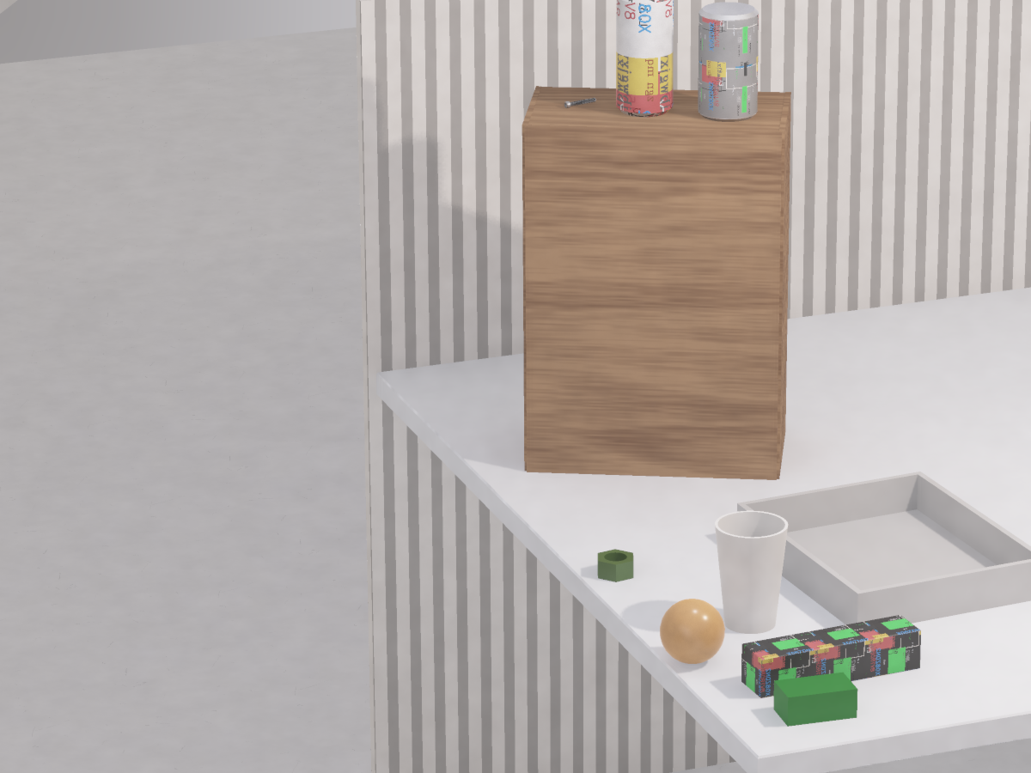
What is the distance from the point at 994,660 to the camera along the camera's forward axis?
14.229 feet

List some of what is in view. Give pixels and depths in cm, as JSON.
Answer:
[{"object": "nut", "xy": [615, 565], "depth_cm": 453.2}, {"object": "can", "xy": [728, 61], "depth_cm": 468.4}]

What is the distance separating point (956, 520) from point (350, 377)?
2396 millimetres

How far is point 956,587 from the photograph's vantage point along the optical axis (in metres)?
4.438

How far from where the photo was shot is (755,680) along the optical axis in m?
4.258

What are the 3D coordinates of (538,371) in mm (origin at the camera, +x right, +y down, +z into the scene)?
(26, -17, 4801)

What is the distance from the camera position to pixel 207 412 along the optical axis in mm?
6758

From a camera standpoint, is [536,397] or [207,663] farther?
[207,663]

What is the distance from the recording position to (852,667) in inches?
168.74

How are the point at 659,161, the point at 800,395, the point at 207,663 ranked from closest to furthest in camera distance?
the point at 659,161 → the point at 800,395 → the point at 207,663

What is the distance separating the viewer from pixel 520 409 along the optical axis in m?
5.038

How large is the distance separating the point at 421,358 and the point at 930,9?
0.771 meters

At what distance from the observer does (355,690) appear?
18.839 feet

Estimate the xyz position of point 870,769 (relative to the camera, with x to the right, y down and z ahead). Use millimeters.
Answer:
(460, 497, 5497)

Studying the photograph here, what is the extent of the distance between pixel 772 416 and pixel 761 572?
0.445m

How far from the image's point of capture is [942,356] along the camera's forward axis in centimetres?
520.3

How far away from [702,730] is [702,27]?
116.3cm
